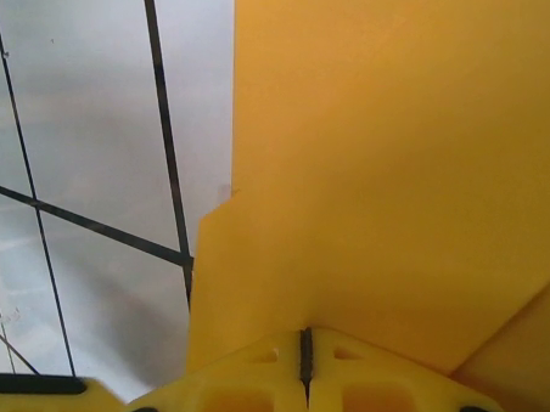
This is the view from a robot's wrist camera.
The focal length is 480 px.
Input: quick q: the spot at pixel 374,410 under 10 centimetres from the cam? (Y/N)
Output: Y
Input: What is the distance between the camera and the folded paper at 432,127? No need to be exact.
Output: 7 centimetres
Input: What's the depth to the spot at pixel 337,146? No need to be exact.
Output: 8 centimetres
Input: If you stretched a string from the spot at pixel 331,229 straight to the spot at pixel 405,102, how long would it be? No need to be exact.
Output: 3 centimetres
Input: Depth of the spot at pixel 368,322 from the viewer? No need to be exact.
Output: 8 centimetres
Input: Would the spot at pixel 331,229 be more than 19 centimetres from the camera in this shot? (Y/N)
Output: N
